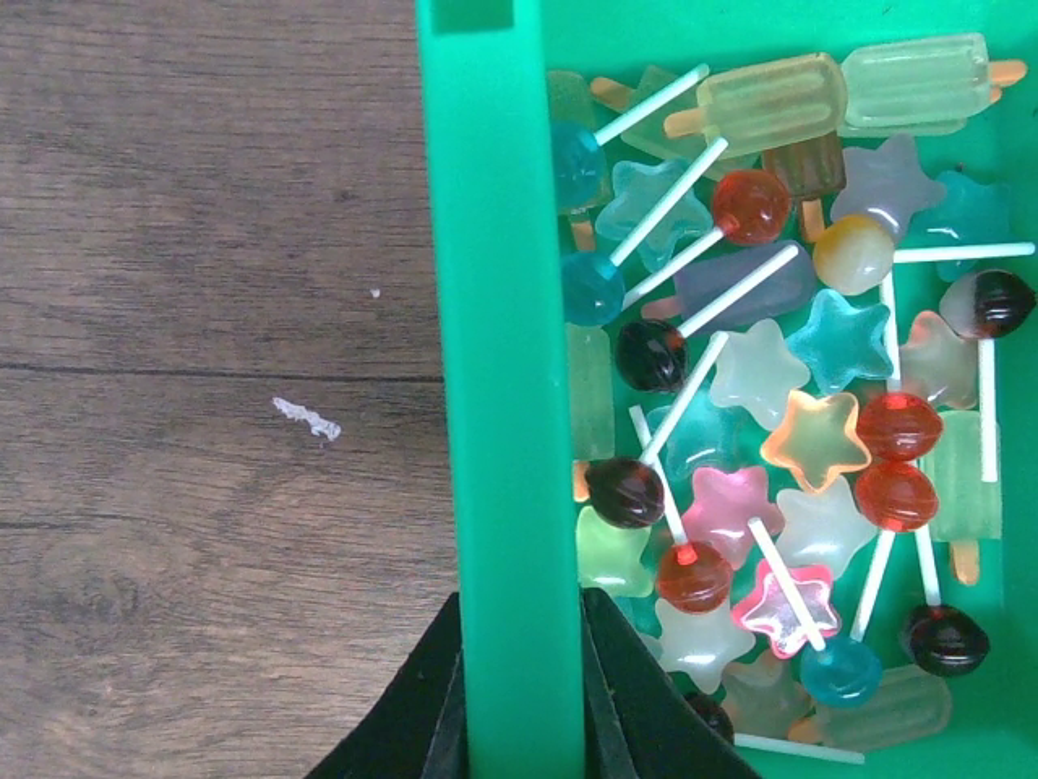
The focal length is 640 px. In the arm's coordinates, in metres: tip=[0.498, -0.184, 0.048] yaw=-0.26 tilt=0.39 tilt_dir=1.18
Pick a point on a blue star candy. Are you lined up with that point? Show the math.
Blue star candy: at (837, 341)
Where the gripper would land: (529, 626)
Gap right in the picture ≈ 0.062 m
Gap up in the picture ≈ 0.043 m
Picture right, in the arm's axes = (cos(yaw), sin(yaw)) = (cos(-0.26), sin(-0.26)) = (0.966, -0.257)
Picture up, in the arm's axes = (-sin(yaw), cos(yaw)) = (0.257, 0.966)
Move = gap right · picture right + gap up · picture up = 0.062 · (0.966, -0.257) + 0.043 · (0.257, 0.966) = (0.071, 0.026) m
Target = tip + move = (0.498, -0.184) + (0.071, 0.026) = (0.569, -0.158) m
Distance to move = √(0.071² + 0.026²) = 0.076 m
Lined up (within 0.02 m)? 0.076 ≥ 0.02, so no
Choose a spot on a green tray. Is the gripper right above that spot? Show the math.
Green tray: at (488, 49)
Where the gripper would land: (529, 626)
Gap right in the picture ≈ -0.004 m
Gap up in the picture ≈ 0.067 m
Picture right, in the arm's axes = (cos(yaw), sin(yaw)) = (cos(-0.26), sin(-0.26)) = (0.966, -0.257)
Picture up, in the arm's axes = (-sin(yaw), cos(yaw)) = (0.257, 0.966)
Move = gap right · picture right + gap up · picture up = -0.004 · (0.966, -0.257) + 0.067 · (0.257, 0.966) = (0.013, 0.066) m
Target = tip + move = (0.498, -0.184) + (0.013, 0.066) = (0.511, -0.118) m
Distance to move = √(0.013² + 0.066²) = 0.067 m
Lined up (within 0.02 m)? 0.067 ≥ 0.02, so no
